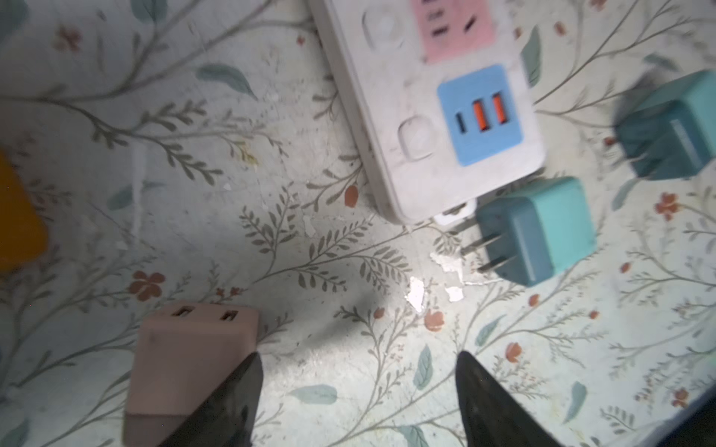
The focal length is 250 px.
1. Where along the depth axis is the teal plug at (534,232), counting from the camera in inches? Reply in plain English.
The distance from the camera to the teal plug at (534,232) is 4.7 inches.
2. the depth at the white power strip at (418,185) in inches? Reply in plain English.
The white power strip at (418,185) has a depth from the camera of 4.1 inches.
3. How far would I have to move to get from the white power strip at (418,185) to the pink adapter at (194,348) in a straight line in inches? Reply in plain English.
Measured in 3D, the distance from the white power strip at (418,185) to the pink adapter at (194,348) is 4.2 inches.
4. What is the distance between the camera and the surface at (606,230) in inches? Reply in plain English.
The picture puts the surface at (606,230) at a depth of 6.3 inches.
5. Depth of the surface at (191,59) from the viewer in inches? Reply in plain English.
The surface at (191,59) sits 4.5 inches from the camera.
